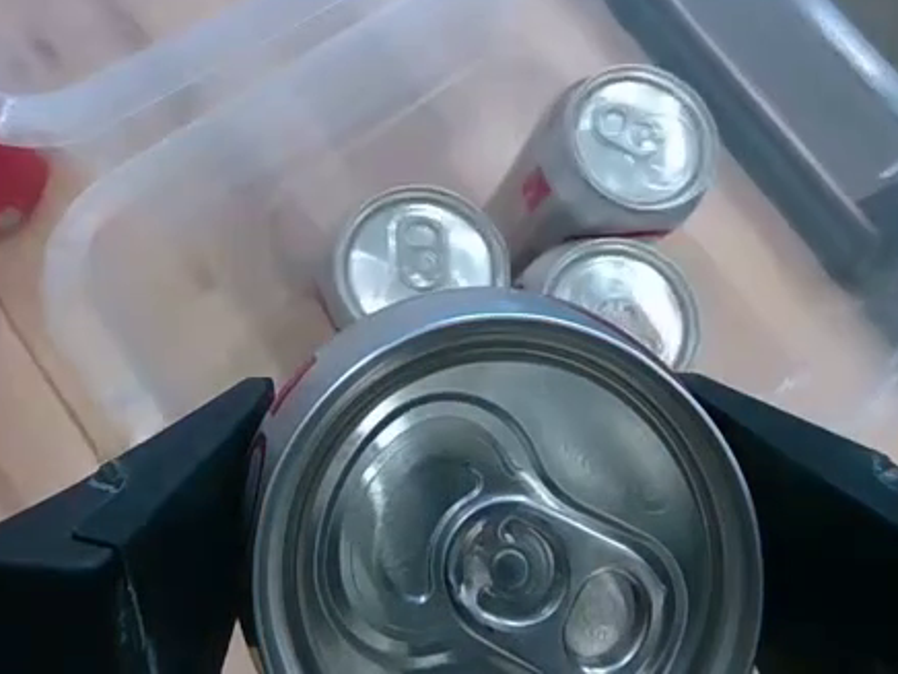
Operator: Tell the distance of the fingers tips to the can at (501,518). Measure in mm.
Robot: 26
